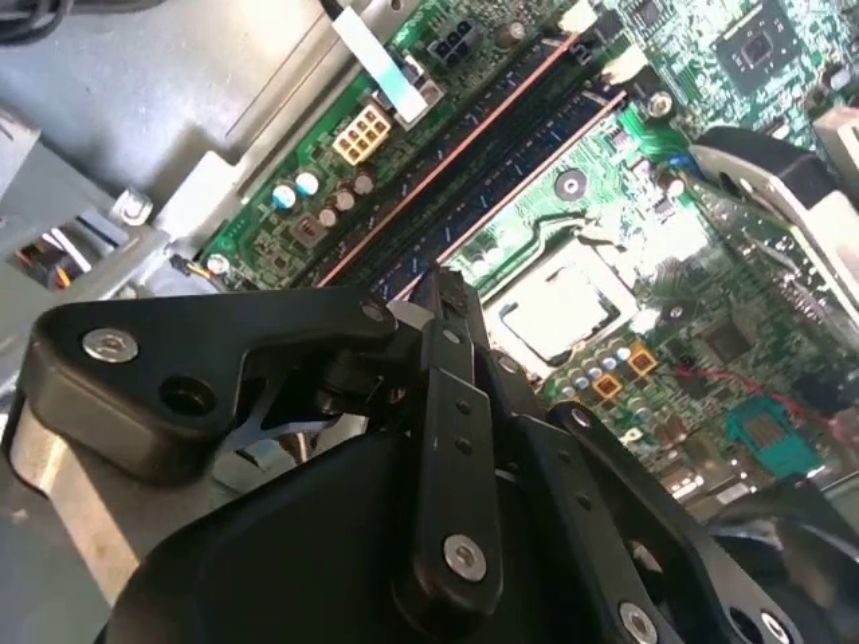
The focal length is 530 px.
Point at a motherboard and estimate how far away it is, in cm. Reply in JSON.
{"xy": [654, 301], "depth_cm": 22.3}
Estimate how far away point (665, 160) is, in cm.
19.3
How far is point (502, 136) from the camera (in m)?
0.18
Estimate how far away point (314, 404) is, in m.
0.10
